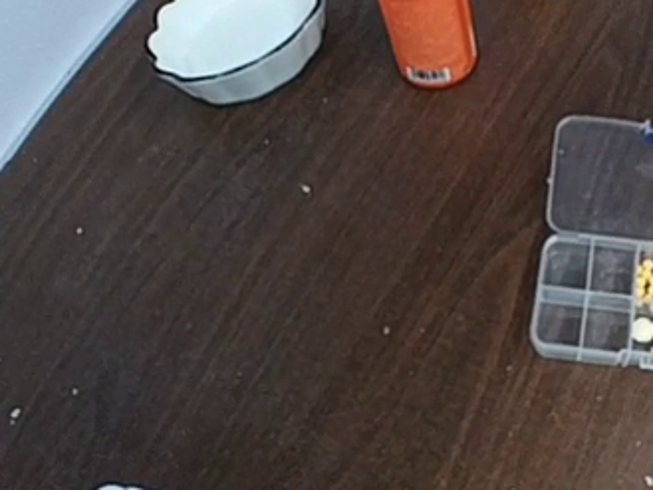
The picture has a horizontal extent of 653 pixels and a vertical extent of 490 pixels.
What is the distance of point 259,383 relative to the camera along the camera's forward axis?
1.232ft

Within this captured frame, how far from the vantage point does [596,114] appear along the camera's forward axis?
390 mm

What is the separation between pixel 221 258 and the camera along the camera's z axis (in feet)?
1.39

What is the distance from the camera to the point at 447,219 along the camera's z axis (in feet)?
1.27

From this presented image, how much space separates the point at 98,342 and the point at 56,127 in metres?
0.22

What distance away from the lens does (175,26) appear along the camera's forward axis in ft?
1.65

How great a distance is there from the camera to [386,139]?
0.43 meters

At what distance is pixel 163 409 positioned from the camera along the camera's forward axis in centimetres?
38.8

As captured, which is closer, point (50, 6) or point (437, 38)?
point (437, 38)

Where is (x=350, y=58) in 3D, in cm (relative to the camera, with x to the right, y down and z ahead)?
(1.5, -13.4, 47.2)

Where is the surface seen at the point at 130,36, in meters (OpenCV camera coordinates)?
(-0.181, -0.187, 0.572)

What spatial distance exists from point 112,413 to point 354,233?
0.619 feet

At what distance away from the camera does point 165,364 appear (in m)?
0.40

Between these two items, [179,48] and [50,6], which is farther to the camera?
[50,6]

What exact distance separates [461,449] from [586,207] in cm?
15.0

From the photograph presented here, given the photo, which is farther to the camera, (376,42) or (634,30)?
(376,42)

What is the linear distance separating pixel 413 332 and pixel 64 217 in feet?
0.95

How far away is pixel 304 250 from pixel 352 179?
0.06 metres

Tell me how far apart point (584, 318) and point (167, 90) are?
36.3 cm

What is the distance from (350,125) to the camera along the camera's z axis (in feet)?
1.45

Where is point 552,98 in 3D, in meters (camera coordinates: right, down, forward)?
(0.142, -0.096, 0.405)

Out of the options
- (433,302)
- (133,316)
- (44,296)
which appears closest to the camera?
(433,302)

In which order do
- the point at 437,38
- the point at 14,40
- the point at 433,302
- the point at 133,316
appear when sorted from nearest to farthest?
the point at 433,302 → the point at 437,38 → the point at 133,316 → the point at 14,40
